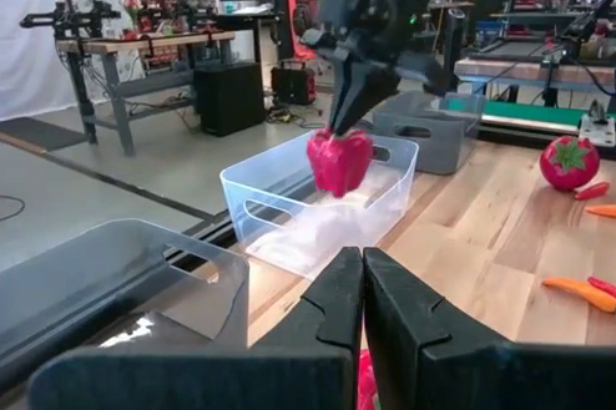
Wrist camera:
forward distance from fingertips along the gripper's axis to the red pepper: 12.5 in
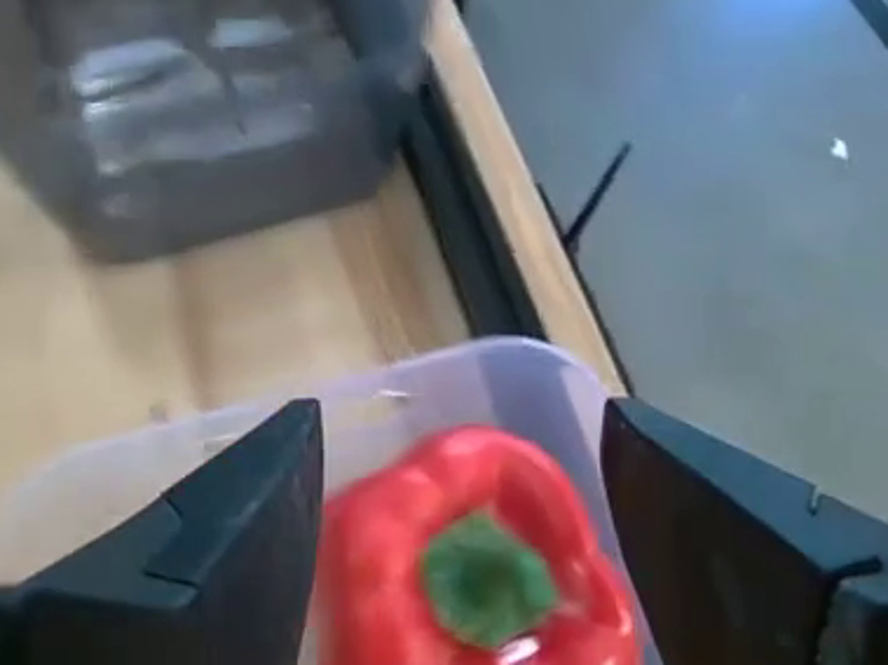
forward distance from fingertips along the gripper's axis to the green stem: 1.1 in
